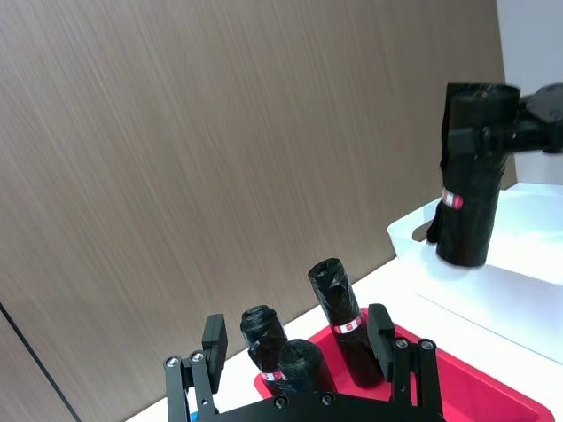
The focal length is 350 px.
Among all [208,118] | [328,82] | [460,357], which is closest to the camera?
[460,357]

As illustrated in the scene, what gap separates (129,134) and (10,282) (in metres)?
0.237

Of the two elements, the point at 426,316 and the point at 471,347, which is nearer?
the point at 471,347

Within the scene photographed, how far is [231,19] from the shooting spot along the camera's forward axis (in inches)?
19.92

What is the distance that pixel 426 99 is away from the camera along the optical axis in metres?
0.687

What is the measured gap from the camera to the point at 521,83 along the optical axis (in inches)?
29.52

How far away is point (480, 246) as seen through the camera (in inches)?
12.45

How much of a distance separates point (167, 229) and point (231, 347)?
228 millimetres

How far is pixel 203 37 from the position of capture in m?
0.493

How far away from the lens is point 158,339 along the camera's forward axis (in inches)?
20.60

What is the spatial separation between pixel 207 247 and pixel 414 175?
0.435 m

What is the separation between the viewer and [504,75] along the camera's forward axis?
0.774 metres

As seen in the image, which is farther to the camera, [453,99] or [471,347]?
[471,347]

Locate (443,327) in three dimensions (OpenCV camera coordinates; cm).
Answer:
(23.0, 16.5, 49.3)

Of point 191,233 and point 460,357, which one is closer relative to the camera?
point 460,357

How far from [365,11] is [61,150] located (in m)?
0.530

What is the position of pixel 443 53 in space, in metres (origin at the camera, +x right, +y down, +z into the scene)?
(0.326, -0.317, 0.691)

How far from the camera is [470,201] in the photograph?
29.6 centimetres

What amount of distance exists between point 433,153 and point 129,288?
0.615m

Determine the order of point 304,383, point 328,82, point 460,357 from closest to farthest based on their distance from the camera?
point 304,383
point 460,357
point 328,82

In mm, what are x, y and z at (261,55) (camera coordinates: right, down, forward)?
(-30, -239, 532)

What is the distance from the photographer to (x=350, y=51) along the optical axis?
1.964ft

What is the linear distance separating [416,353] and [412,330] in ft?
1.291
